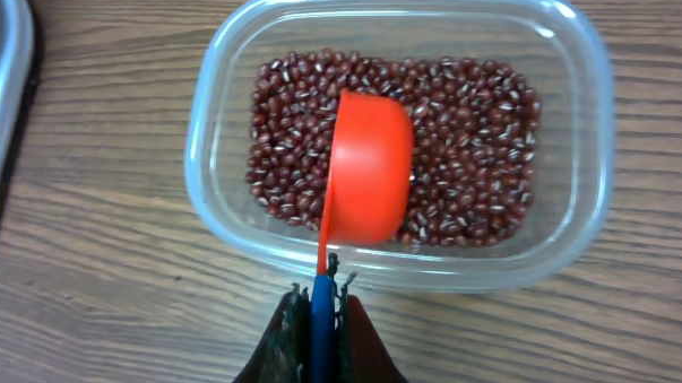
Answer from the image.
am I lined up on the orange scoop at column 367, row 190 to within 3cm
Yes.
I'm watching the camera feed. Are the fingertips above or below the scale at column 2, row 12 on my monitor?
Below.
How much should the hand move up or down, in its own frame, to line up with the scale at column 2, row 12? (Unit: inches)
2.8in up.
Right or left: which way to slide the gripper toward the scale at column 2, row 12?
Left.
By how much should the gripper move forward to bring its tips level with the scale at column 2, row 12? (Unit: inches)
8.1in.
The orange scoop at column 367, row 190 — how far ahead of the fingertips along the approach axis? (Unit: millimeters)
40mm.
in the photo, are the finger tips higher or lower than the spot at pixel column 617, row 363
Higher.
